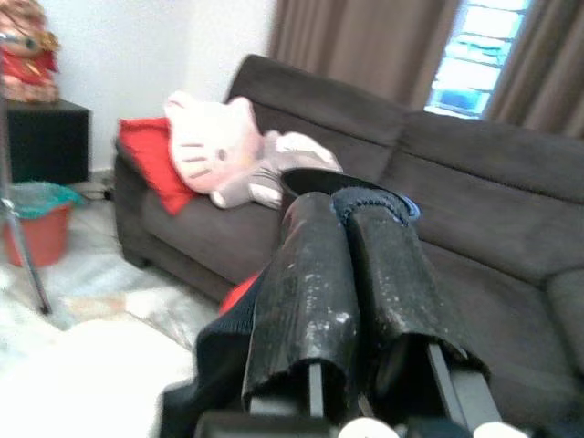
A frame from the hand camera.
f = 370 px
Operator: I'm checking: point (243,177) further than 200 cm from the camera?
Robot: nope
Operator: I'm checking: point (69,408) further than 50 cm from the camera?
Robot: yep
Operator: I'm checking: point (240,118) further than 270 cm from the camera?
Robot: nope
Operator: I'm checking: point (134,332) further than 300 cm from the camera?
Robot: nope
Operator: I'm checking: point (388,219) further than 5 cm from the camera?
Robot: yep
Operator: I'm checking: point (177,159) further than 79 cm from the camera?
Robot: yep
